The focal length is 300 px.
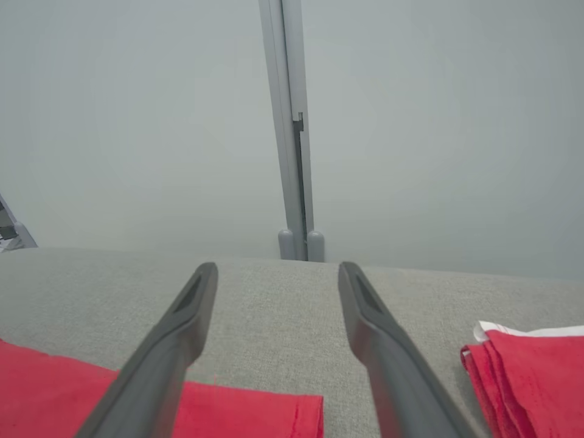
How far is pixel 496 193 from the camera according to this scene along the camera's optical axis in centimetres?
57.1

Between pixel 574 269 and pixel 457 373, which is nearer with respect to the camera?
pixel 457 373

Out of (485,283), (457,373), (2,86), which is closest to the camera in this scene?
(457,373)

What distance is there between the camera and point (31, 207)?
36.03 inches

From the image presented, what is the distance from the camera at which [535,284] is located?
1.103 ft

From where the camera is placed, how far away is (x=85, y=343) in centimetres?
28.2

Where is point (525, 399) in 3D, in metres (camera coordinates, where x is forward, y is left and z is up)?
(0.173, -0.138, -0.107)

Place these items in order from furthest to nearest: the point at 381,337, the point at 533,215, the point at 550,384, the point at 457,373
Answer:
the point at 533,215 → the point at 457,373 → the point at 550,384 → the point at 381,337

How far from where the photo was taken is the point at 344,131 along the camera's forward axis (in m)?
0.587

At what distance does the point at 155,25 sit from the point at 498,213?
29.20 inches

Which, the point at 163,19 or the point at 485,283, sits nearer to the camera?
the point at 485,283

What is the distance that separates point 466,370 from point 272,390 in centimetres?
15.2

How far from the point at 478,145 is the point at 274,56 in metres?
0.389

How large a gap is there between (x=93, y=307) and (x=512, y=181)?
0.683m

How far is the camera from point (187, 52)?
0.590 metres

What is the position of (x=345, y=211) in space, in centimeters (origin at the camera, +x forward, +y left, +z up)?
(66.1, -11.4, 1.5)

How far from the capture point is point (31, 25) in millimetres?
634

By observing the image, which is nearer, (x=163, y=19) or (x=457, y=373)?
(x=457, y=373)

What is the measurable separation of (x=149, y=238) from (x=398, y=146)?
69.4cm

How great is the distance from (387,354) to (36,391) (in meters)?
0.274

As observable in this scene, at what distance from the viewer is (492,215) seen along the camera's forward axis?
0.590 metres

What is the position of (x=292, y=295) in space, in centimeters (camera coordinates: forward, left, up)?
(33.4, -0.1, -8.6)

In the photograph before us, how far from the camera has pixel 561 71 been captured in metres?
0.470
